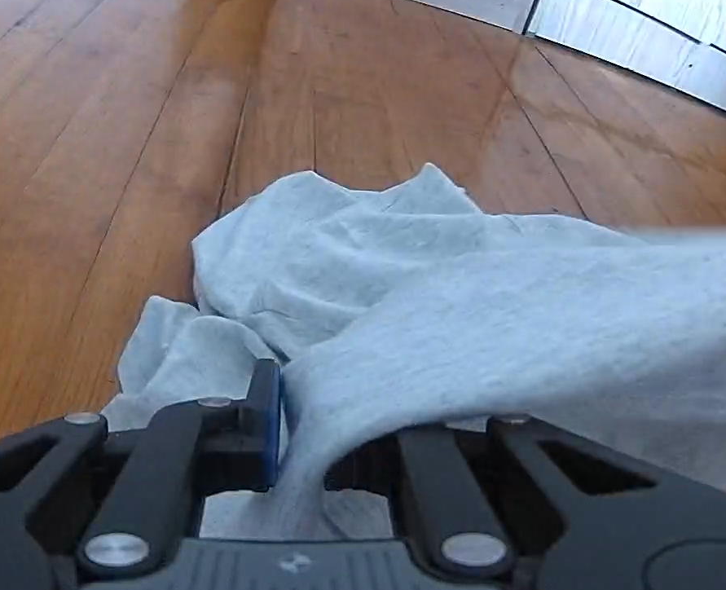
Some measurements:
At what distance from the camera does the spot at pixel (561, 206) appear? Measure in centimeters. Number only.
59.0
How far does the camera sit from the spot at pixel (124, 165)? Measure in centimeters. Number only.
44.8
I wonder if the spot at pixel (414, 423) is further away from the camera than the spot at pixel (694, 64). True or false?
False.
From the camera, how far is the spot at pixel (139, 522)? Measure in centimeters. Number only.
6.6
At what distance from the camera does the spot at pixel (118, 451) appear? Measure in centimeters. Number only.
8.7
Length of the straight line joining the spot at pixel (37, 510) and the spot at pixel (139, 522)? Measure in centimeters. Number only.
1.3
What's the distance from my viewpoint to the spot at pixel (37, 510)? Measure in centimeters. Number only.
6.4
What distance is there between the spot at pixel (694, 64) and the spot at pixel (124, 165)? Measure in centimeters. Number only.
111.8
